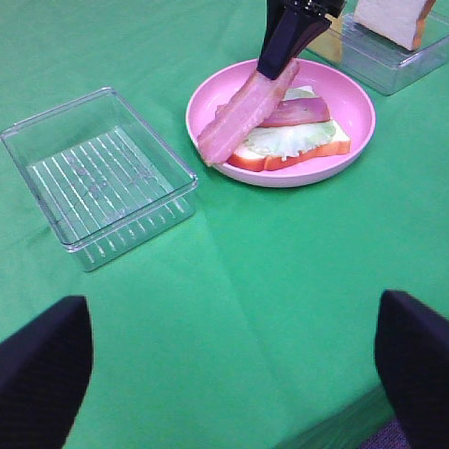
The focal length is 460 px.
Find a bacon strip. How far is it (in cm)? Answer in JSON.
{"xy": [253, 103], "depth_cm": 46.1}
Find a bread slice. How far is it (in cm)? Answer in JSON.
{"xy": [397, 19], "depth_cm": 62.6}
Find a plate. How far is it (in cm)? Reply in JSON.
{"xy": [349, 102], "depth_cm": 54.1}
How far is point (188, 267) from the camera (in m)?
0.423
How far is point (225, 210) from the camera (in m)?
0.466
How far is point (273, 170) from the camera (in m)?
0.489
